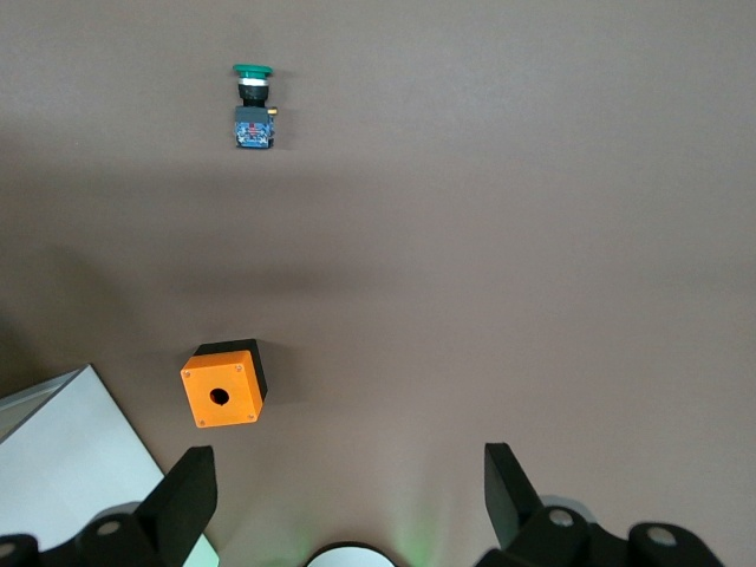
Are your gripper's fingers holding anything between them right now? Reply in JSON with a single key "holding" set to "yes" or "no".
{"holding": "no"}
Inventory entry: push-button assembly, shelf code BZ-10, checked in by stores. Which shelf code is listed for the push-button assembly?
The shelf code listed is BZ-10.
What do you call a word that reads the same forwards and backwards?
A palindrome
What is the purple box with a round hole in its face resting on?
The box is orange and black, not purple; it's on a plain greyish-brown surface.
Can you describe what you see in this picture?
Two black gripper fingers reach in from the bottom over a greyish-brown surface holding an orange and black box with a round hole, a small green-topped part with a blue base, and a white panel-like object at the lower left.
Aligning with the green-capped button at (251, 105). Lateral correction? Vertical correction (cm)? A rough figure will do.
left: 12 / up: 21
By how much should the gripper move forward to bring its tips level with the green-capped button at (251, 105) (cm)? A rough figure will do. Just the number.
32
